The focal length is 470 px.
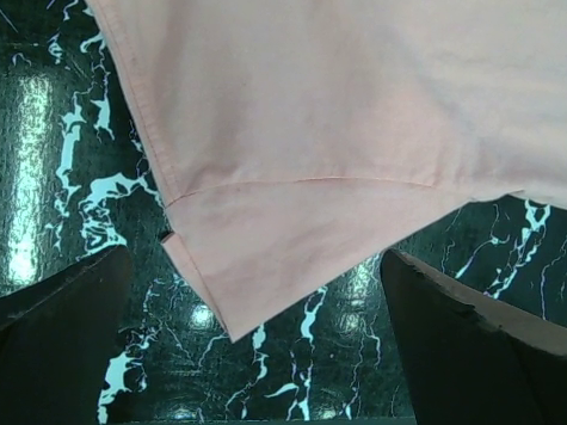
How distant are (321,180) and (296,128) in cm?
3.6

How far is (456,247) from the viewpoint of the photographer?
332mm

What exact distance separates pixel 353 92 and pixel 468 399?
212mm

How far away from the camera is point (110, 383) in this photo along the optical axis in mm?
279

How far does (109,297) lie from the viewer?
12.8 cm

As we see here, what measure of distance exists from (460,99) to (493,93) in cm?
2.6

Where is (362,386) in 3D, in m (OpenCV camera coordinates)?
(0.057, 0.125, 0.341)

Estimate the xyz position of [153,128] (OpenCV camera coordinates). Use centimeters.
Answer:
(-7.0, -4.5, 24.4)

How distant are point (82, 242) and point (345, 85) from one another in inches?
6.86

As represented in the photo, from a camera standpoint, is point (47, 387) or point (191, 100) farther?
point (191, 100)

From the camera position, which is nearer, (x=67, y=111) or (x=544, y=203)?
(x=67, y=111)

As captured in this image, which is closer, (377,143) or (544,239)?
(377,143)

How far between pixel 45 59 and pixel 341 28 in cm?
15.9

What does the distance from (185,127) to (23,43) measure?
0.288 feet

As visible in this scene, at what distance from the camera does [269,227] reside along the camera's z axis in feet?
0.917

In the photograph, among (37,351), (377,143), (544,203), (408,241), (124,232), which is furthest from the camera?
(544,203)

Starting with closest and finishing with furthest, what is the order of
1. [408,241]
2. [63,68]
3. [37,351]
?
[37,351] < [63,68] < [408,241]

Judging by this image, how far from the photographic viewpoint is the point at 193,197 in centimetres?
26.0

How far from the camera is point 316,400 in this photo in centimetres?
33.2

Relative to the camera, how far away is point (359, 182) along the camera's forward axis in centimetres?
29.2

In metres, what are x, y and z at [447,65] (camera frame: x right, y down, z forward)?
(0.101, -0.091, 0.290)

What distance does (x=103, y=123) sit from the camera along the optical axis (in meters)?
0.238

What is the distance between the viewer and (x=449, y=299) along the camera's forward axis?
0.338 ft
